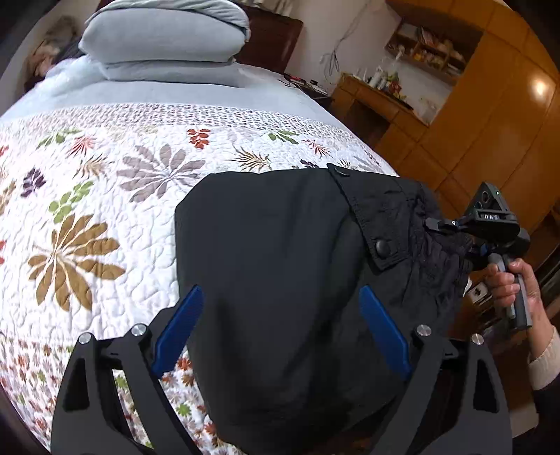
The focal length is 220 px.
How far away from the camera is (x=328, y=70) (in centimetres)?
185.4

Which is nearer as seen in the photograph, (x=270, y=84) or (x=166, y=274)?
(x=166, y=274)

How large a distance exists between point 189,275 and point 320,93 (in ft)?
6.82

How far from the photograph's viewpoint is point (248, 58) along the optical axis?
1.38m

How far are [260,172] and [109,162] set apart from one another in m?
0.29

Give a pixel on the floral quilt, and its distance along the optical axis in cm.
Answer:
(105, 196), 23.7 cm

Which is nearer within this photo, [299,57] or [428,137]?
[428,137]

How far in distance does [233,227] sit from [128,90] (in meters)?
0.75

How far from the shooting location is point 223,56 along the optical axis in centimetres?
62.6

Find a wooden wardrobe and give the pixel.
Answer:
(490, 123)

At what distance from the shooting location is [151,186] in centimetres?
28.7

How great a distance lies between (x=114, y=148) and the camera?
0.31 m

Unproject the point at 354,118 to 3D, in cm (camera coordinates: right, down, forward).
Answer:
(80.9, -125.7, 207.9)

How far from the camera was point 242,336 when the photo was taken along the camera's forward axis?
0.15 metres

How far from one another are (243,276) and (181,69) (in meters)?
0.85

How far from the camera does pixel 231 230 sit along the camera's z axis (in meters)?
0.20

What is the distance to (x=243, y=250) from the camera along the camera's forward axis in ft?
0.61

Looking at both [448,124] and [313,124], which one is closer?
[313,124]

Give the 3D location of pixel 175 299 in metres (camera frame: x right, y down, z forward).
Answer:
(-0.103, 0.067, 0.185)
